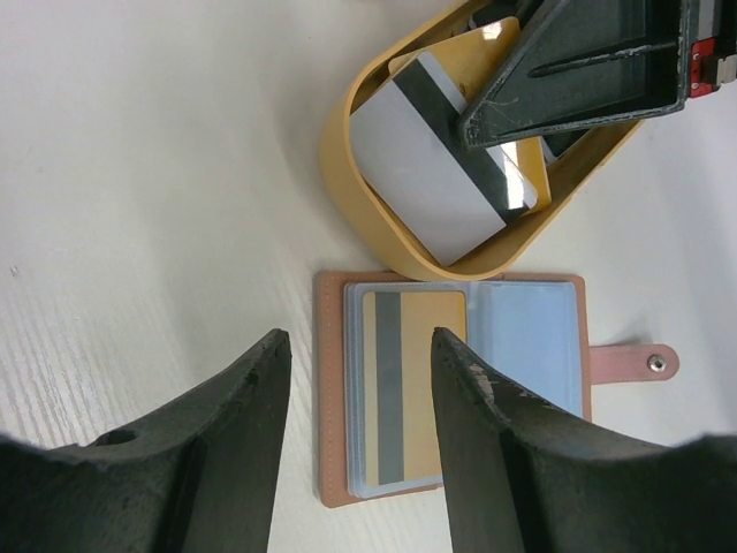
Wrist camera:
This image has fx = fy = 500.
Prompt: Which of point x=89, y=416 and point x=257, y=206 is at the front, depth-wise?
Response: point x=89, y=416

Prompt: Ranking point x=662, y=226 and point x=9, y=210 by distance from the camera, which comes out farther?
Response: point x=662, y=226

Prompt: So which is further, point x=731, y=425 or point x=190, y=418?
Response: point x=731, y=425

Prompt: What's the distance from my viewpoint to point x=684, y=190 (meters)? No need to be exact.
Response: 0.33 metres

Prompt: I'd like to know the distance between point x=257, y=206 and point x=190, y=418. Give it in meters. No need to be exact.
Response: 0.15 metres

